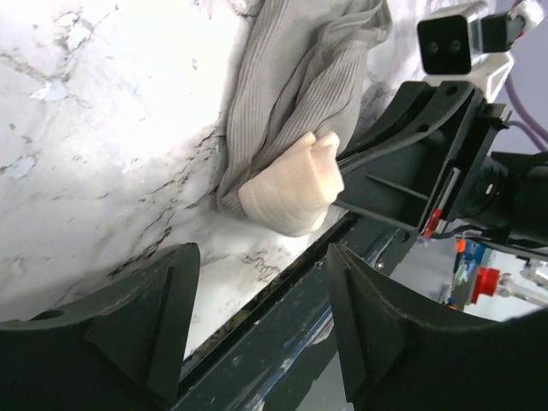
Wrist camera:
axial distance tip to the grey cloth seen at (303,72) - 8.9 cm
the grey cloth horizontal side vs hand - right
